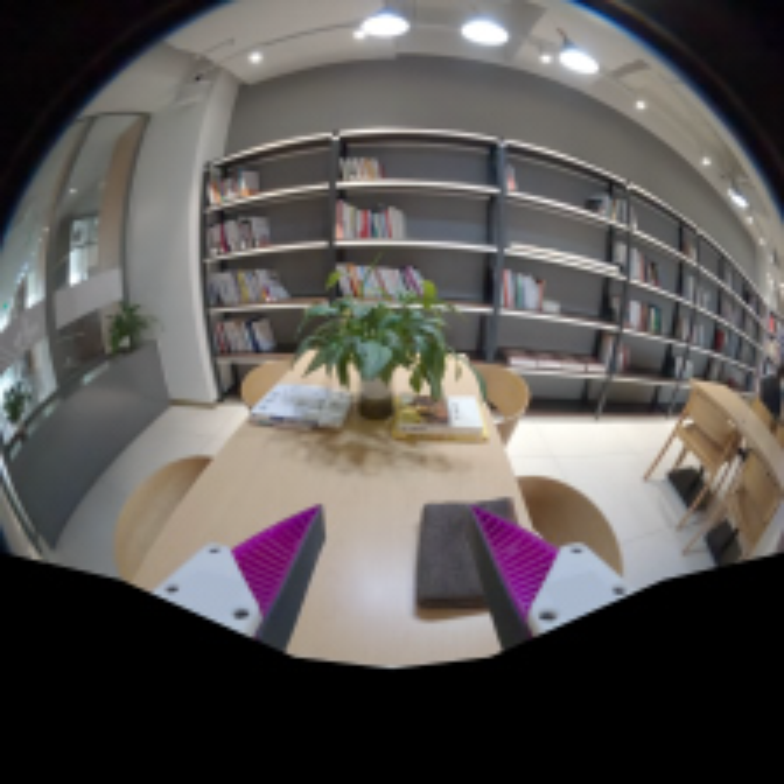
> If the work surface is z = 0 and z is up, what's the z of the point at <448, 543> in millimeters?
45 millimeters.
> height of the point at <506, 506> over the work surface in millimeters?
48 millimeters.
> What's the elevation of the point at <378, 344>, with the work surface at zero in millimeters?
229 millimeters.
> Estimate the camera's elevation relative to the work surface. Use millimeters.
419 millimeters.
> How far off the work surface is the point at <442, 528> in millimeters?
48 millimeters.
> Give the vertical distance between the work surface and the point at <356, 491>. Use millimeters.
0 millimeters.
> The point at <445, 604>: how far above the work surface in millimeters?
17 millimeters.
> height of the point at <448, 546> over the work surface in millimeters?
44 millimeters.
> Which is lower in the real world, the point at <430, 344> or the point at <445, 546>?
The point at <445, 546>.
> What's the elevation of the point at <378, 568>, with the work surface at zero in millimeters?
0 millimeters.
